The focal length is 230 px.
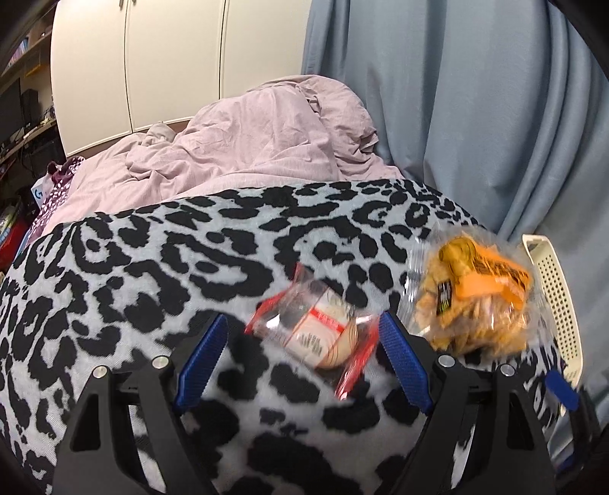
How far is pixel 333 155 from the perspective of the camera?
0.64 m

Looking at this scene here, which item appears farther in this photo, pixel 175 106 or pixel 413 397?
pixel 175 106

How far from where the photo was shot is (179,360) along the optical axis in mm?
72

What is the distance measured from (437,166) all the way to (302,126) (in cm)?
38.0

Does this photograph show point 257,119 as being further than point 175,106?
No

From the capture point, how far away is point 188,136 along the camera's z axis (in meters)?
0.62

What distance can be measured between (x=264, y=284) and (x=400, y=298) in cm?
10.3

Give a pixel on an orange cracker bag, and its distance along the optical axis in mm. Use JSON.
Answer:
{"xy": [472, 297], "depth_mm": 105}

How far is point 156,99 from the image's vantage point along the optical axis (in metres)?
0.73

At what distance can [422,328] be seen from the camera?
13.8 centimetres

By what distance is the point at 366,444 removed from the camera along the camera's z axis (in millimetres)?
95

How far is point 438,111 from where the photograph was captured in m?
0.40

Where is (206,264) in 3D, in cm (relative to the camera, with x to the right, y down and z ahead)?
(-7.3, 1.0, 16.6)

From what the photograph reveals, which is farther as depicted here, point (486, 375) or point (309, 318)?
point (309, 318)

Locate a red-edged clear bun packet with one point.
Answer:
(320, 335)

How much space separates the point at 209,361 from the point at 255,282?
79mm

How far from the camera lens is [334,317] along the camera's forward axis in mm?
125

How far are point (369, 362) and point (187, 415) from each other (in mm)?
114

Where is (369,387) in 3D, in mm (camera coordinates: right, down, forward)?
(40, 82, 120)
